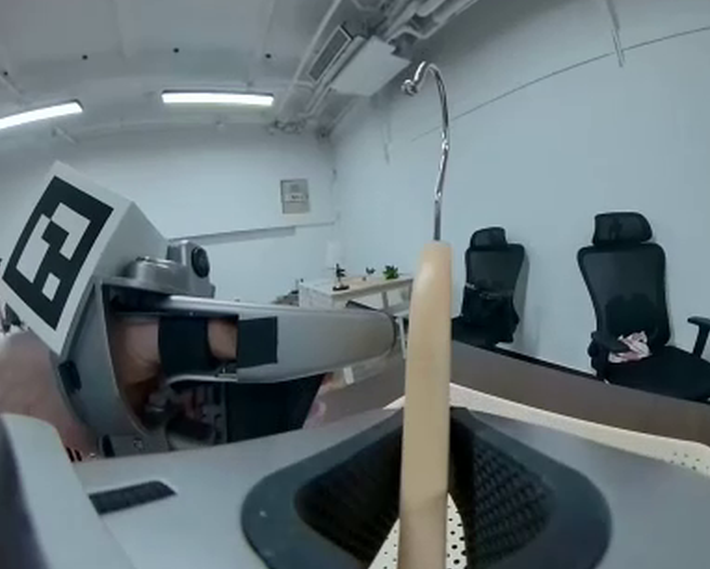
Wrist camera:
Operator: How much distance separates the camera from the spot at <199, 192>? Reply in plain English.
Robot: Depth: 4.00 m.
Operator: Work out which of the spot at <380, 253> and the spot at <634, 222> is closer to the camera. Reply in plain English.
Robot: That would be the spot at <634, 222>.
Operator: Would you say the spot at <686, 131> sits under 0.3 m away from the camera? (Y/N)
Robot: N.
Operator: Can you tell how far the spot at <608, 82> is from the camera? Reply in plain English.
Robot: 0.95 m, roughly.
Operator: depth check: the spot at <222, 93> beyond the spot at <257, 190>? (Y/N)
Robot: N.
